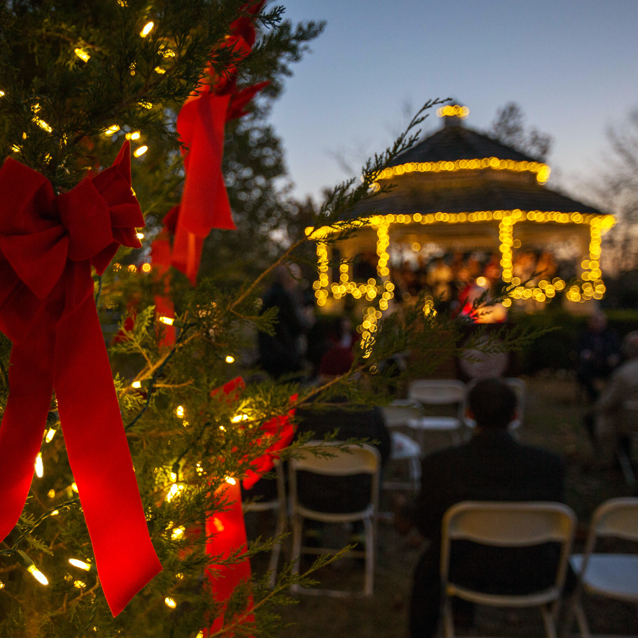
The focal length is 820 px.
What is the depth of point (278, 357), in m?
3.72
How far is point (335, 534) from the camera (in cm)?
329.0
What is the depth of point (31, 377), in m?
2.23
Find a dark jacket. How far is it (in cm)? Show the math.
Position in the image: (491, 483)
Edge pixels: (474, 435), (510, 592)
Apparent size = sqrt((510 - 474)**2 + (592 - 435)**2) = 161 px
Real size ~ 55.0 cm
Depth = focal length * real size / apparent size = 820 * 55.0 / 161 = 280.1 cm
